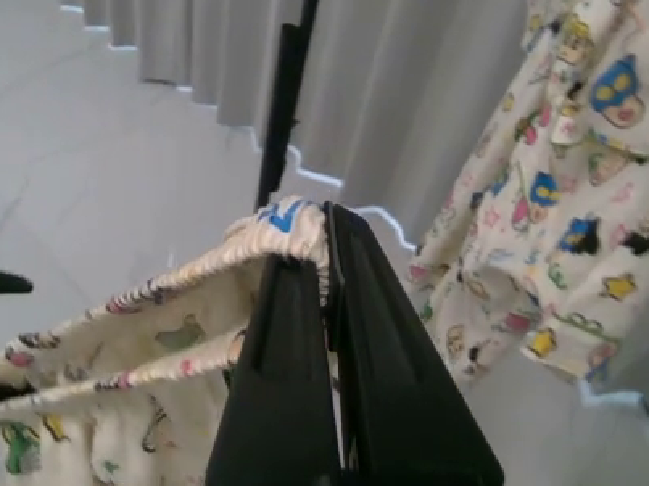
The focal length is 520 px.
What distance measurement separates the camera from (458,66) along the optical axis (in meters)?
1.22

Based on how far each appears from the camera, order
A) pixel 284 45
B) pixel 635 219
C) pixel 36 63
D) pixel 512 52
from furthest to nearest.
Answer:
pixel 36 63 > pixel 512 52 > pixel 284 45 > pixel 635 219

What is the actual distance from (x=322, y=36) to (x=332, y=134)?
0.28 meters

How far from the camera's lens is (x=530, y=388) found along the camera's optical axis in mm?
1268

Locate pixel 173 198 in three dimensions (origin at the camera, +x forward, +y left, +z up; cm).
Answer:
(145.8, 43.7, 12.6)

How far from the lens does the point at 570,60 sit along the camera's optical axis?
52.2cm

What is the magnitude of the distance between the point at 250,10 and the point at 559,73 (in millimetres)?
1184

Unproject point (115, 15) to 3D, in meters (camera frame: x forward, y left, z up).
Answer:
(1.882, 0.794, 0.862)

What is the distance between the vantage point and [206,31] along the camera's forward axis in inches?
64.43

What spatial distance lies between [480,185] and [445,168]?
0.70 meters

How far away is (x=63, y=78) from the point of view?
1.75 meters

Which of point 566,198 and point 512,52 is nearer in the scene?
point 566,198

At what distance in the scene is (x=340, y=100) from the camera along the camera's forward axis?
1.47 m

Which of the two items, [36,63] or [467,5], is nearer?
[467,5]

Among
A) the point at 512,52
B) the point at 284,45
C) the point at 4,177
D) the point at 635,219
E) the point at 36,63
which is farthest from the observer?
the point at 36,63

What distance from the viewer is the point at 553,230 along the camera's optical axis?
0.50 metres

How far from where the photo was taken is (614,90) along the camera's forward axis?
17.32 inches

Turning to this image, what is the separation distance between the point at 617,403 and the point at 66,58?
2027mm

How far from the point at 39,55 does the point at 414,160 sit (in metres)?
1.43

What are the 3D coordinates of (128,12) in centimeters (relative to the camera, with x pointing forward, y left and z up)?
(188.4, 74.4, 87.3)

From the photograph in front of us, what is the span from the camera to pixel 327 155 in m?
1.59

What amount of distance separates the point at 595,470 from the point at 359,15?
1167mm

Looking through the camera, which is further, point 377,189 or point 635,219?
point 377,189
